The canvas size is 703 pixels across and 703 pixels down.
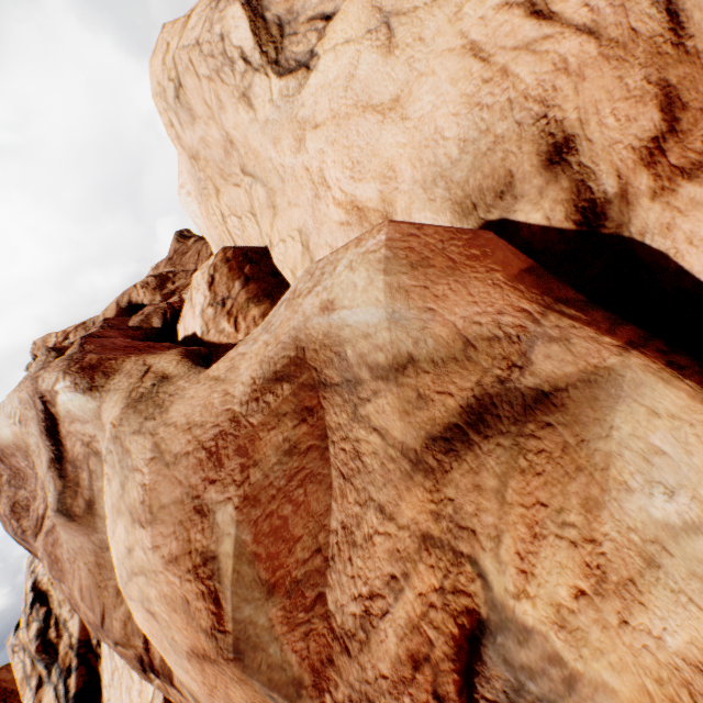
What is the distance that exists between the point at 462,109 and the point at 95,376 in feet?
25.0

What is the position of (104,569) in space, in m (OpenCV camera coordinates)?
(-4.68, 4.14, 6.67)

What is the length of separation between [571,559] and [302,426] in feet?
9.54

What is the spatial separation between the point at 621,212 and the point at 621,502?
9.97ft

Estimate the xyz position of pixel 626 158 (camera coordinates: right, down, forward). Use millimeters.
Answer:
(2951, -2067, 3770)

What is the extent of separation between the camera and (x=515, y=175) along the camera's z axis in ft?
14.1

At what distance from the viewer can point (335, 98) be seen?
21.5ft

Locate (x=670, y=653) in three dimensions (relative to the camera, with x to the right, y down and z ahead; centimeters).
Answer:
(239, 226, 263)

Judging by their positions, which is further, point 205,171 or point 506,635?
point 205,171

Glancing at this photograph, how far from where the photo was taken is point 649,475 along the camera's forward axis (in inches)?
118

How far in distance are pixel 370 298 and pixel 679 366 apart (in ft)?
9.36

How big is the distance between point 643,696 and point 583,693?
15.8 inches

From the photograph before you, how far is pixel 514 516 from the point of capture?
3318mm

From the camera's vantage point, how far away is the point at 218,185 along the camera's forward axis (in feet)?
34.6

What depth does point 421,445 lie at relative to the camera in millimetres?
3701

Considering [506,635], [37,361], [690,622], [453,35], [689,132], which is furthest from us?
[37,361]

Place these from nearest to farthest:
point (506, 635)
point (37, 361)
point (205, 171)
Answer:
point (506, 635)
point (37, 361)
point (205, 171)

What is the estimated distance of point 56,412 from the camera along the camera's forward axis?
686 cm

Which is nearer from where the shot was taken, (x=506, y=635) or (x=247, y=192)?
(x=506, y=635)

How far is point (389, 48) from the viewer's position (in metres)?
6.11

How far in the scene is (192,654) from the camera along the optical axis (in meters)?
4.13

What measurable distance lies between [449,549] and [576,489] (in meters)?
1.31
